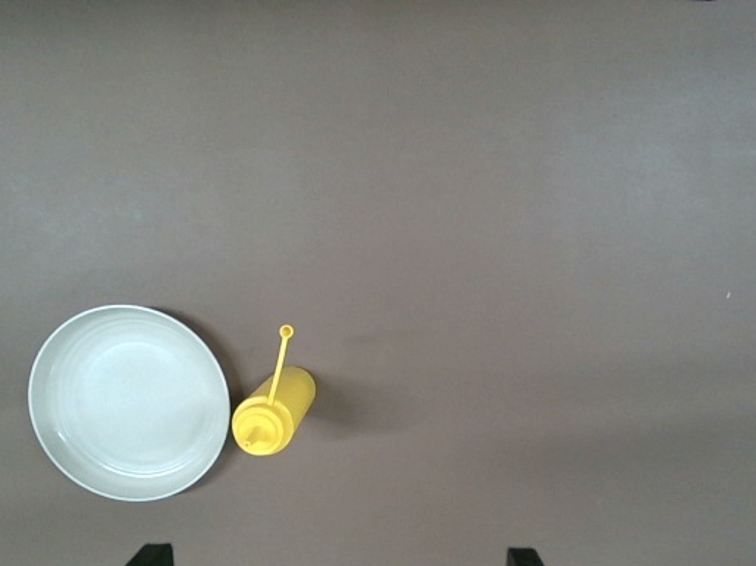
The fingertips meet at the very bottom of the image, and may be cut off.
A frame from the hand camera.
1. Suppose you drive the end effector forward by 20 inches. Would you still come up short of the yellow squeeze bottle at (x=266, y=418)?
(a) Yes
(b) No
b
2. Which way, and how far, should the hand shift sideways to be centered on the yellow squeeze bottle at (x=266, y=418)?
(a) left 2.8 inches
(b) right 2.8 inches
a
